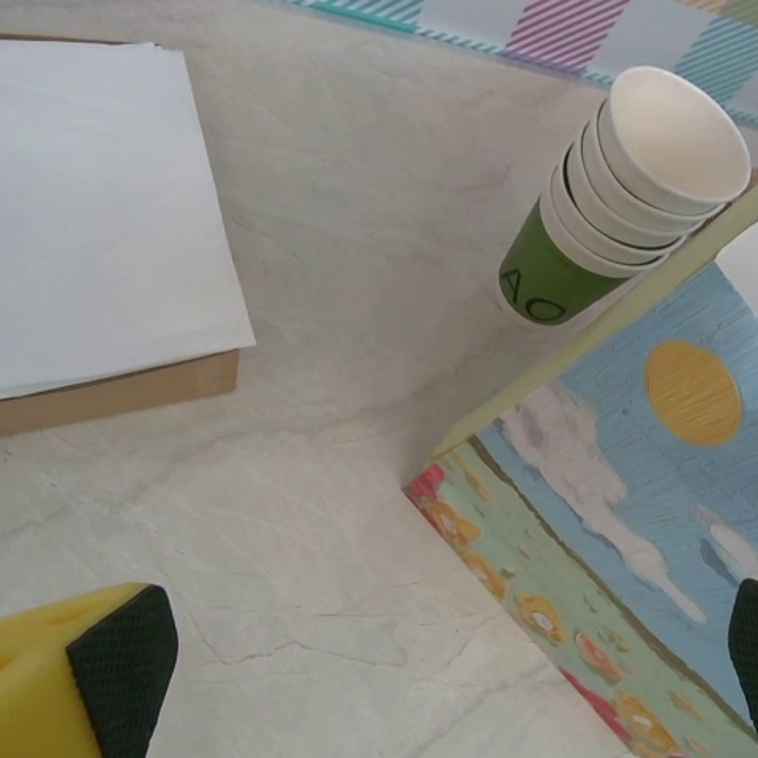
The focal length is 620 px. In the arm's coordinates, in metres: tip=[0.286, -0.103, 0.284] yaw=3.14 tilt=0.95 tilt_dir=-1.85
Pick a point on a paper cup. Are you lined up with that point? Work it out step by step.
Paper cup: at (675, 149)
Going straight down, the gripper lands at: (265, 661)
Gap right in the picture ≈ 0.172 m
Gap up in the picture ≈ 0.251 m
Picture right, in the arm's axes = (cos(yaw), sin(yaw)) = (cos(3.14), sin(3.14)) = (-1.000, 0.002)
Picture up, in the arm's axes = (-sin(yaw), cos(yaw)) = (-0.002, -1.000)
Move = gap right × picture right + gap up × picture up = 0.172 × (-1.000, 0.002) + 0.251 × (-0.002, -1.000) = (-0.173, -0.251) m
Goal = tip + move = (0.286, -0.103) + (-0.173, -0.251) = (0.113, -0.354) m
Distance to move = √((-0.173)² + (-0.251)²) = 0.305 m
Lined up (within 0.02 m)? 0.305 ≥ 0.02, so no
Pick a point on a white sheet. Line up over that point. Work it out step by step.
White sheet: at (93, 272)
Going straight down, the gripper lands at: (265, 661)
Gap right in the picture ≈ -0.107 m
Gap up in the picture ≈ 0.171 m
Picture right, in the arm's axes = (cos(yaw), sin(yaw)) = (cos(3.14), sin(3.14)) = (-1.000, 0.002)
Picture up, in the arm's axes = (-sin(yaw), cos(yaw)) = (-0.002, -1.000)
Move = gap right × picture right + gap up × picture up = -0.107 × (-1.000, 0.002) + 0.171 × (-0.002, -1.000) = (0.107, -0.171) m
Goal = tip + move = (0.286, -0.103) + (0.107, -0.171) = (0.393, -0.274) m
Distance to move = √(0.107² + (-0.171)²) = 0.202 m
Lined up already (within 0.02 m)? 0.202 ≥ 0.02, so no
